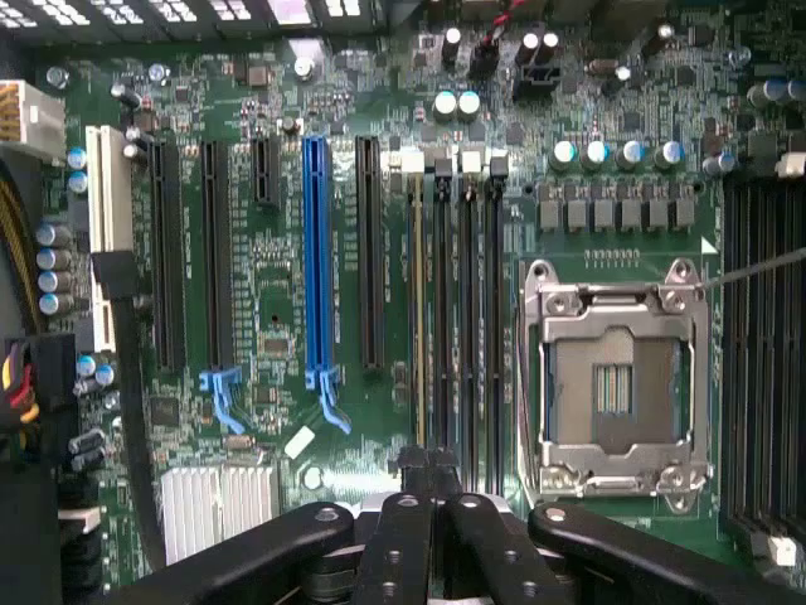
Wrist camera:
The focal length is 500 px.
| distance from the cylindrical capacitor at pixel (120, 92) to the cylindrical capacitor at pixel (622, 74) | 19.2 centimeters |
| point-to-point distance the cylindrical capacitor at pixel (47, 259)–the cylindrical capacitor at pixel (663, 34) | 25.3 centimeters |
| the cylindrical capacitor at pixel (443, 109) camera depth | 19.0 centimeters |
